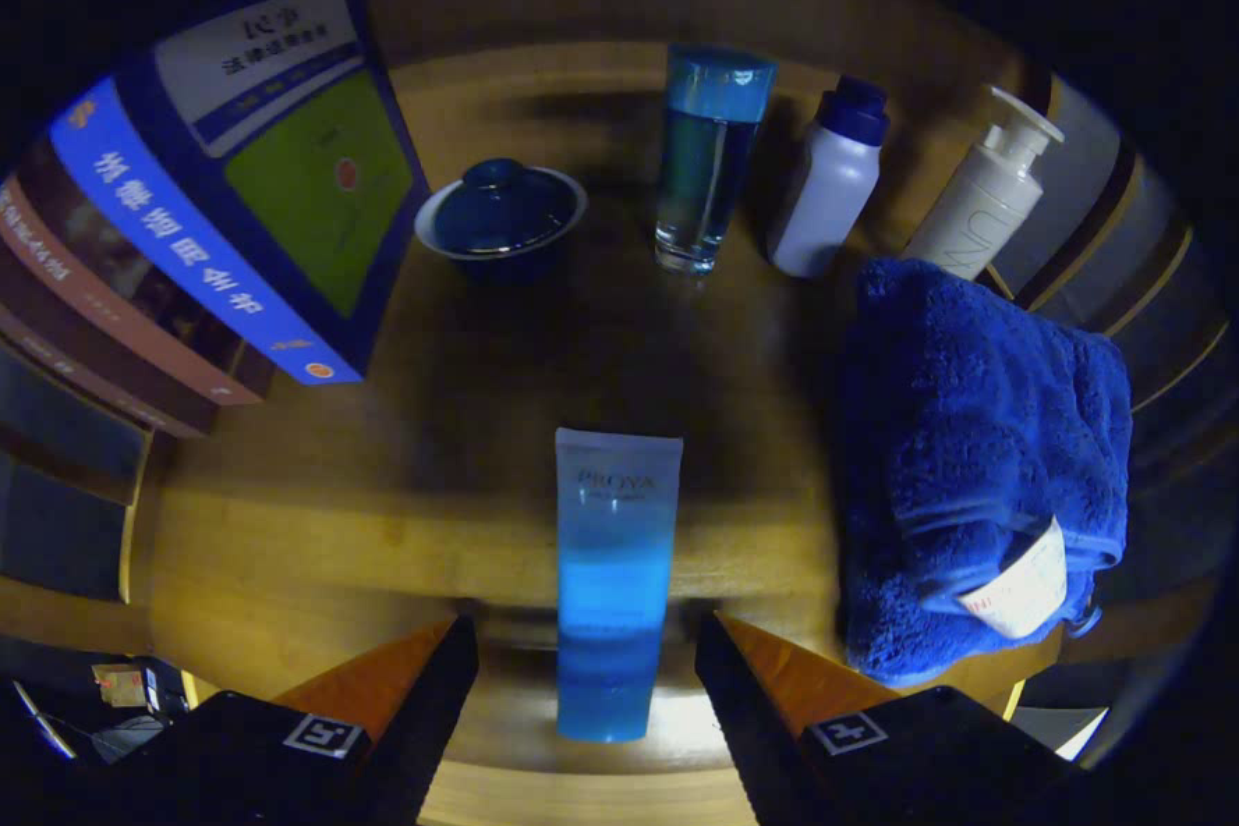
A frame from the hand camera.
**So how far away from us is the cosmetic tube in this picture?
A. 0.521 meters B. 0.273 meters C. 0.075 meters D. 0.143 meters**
D.

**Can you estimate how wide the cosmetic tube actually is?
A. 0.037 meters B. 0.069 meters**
A.

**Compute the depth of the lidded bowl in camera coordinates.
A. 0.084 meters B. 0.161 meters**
B.

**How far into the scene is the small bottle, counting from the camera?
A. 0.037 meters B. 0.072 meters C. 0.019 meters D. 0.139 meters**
D.

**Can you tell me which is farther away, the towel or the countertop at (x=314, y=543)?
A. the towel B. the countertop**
B.

